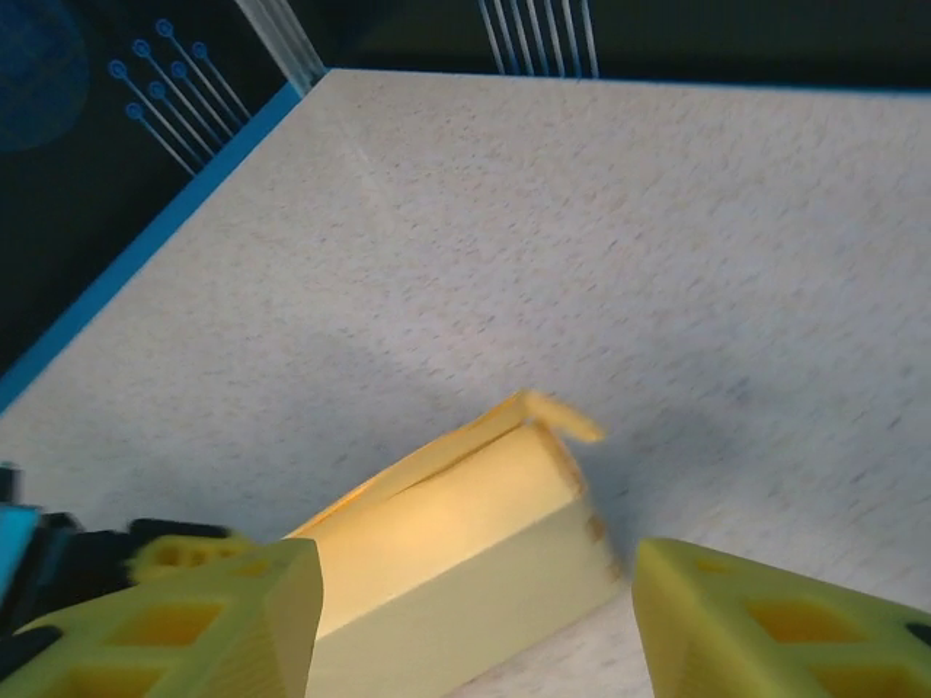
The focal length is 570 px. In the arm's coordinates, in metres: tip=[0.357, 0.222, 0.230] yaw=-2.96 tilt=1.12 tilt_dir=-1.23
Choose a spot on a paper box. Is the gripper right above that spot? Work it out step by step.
Paper box: at (470, 551)
Spot straight below the gripper: (626, 696)
Offset right in the picture ≈ -0.036 m
Offset up in the picture ≈ 0.036 m
Picture right, in the arm's axes = (cos(yaw), sin(yaw)) = (cos(-2.96), sin(-2.96)) = (-0.984, -0.181)
Picture up, in the arm's axes = (-sin(yaw), cos(yaw)) = (0.181, -0.984)
Move = offset right × picture right + offset up × picture up = -0.036 × (-0.984, -0.181) + 0.036 × (0.181, -0.984) = (0.042, -0.029) m
Goal = tip + move = (0.357, 0.222) + (0.042, -0.029) = (0.399, 0.193) m
Distance to move = √(0.042² + (-0.029)²) = 0.051 m
Lined up (within 0.02 m)? 0.051 ≥ 0.02, so no
